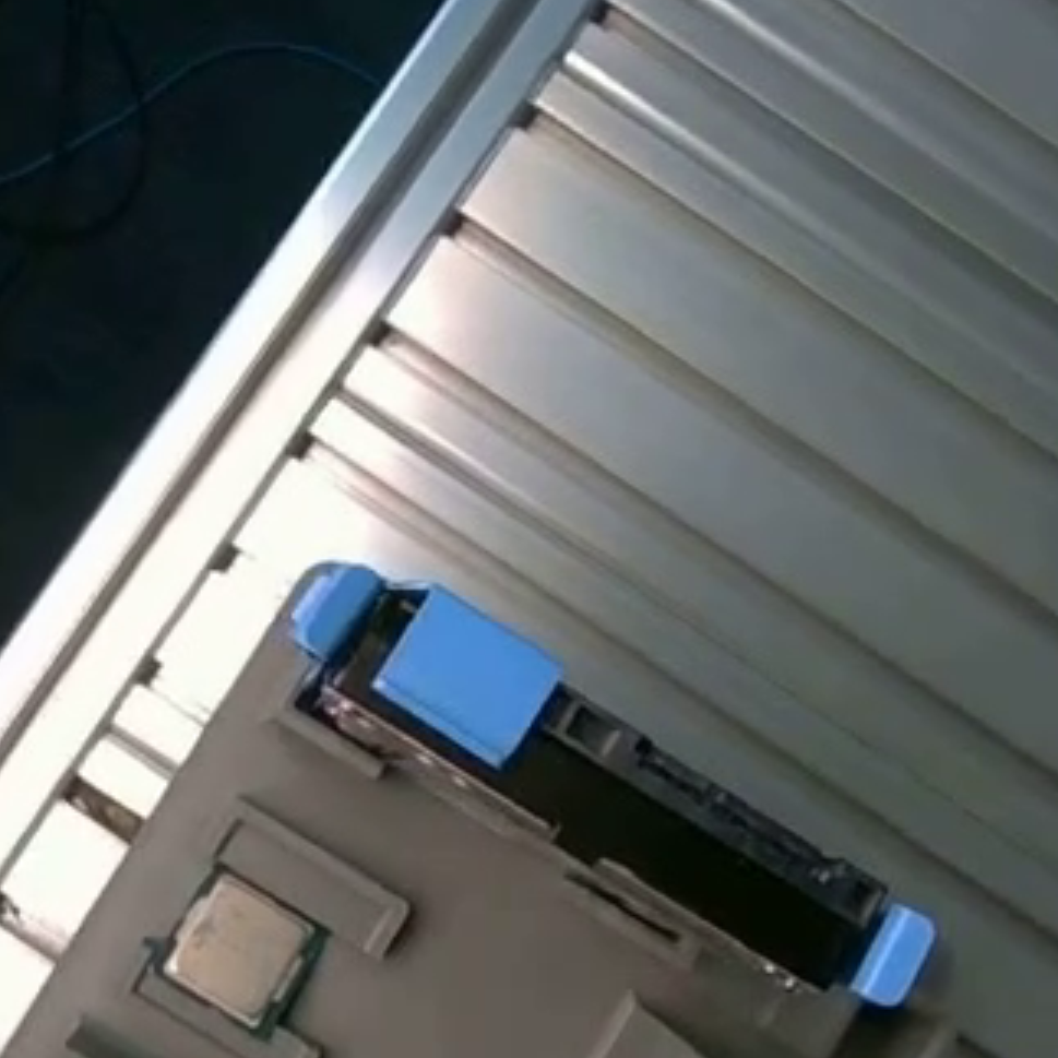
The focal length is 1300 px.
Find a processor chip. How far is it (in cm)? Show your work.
Position in the image: (237, 954)
Endpoints: (184, 916), (295, 985)
Size in pixels = √((295 − 184)² + (985 − 916)²) = 131 px
Actual size ≈ 3.6 cm
Distance = focal length × actual size ÷ size in pixels = 1300 × 3.6 ÷ 131 = 35.7 cm
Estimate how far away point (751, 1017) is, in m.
0.367
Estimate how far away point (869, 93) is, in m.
0.384
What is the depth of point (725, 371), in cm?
38.0
